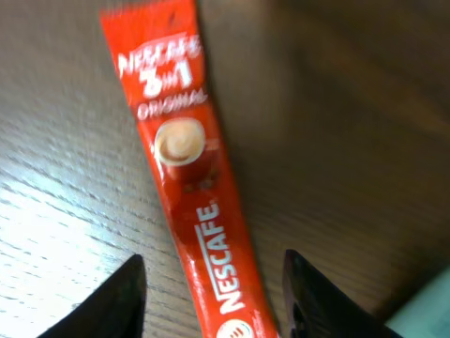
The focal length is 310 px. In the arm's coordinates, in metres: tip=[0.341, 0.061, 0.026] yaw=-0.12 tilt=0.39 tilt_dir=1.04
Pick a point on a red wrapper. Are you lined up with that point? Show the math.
Red wrapper: at (151, 31)
Spot straight below the gripper: (196, 246)
Offset right in the picture: about -0.018 m
Offset up in the picture: about 0.083 m
Picture right, in the arm's axes = (cos(yaw), sin(yaw)) = (cos(-0.12), sin(-0.12)) = (0.993, -0.120)
Picture up, in the arm's axes = (-sin(yaw), cos(yaw)) = (0.120, 0.993)
Move = offset right * picture right + offset up * picture up = -0.018 * (0.993, -0.120) + 0.083 * (0.120, 0.993) = (-0.008, 0.085) m
New position = tip + move = (0.341, 0.061) + (-0.008, 0.085) = (0.333, 0.146) m
Distance to move = sqrt((-0.008)^2 + 0.085^2) = 0.085 m
Lined up (within 0.02 m)? 0.085 >= 0.02, so no
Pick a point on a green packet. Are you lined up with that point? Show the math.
Green packet: at (445, 314)
Spot straight below the gripper: (196, 246)
Offset right in the picture: about 0.103 m
Offset up in the picture: about -0.028 m
Picture right, in the arm's axes = (cos(yaw), sin(yaw)) = (cos(-0.12), sin(-0.12)) = (0.993, -0.120)
Picture up, in the arm's axes = (-sin(yaw), cos(yaw)) = (0.120, 0.993)
Move = offset right * picture right + offset up * picture up = 0.103 * (0.993, -0.120) + (-0.028) * (0.120, 0.993) = (0.099, -0.040) m
New position = tip + move = (0.341, 0.061) + (0.099, -0.040) = (0.440, 0.021) m
Distance to move = sqrt(0.099^2 + (-0.040)^2) = 0.107 m
Lined up (within 0.02 m)? 0.107 >= 0.02, so no
